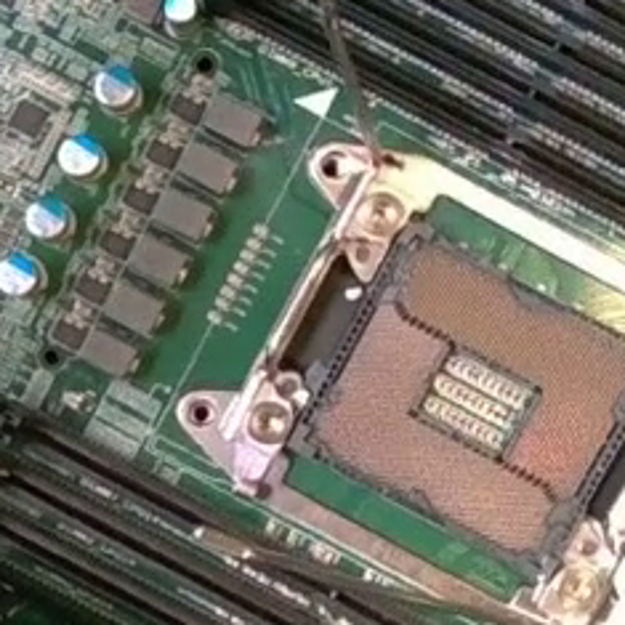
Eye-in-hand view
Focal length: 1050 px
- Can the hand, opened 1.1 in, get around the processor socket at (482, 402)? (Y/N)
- N
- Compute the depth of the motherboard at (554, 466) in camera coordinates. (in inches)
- 8.3 in
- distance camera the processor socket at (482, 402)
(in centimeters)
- 21.1 cm
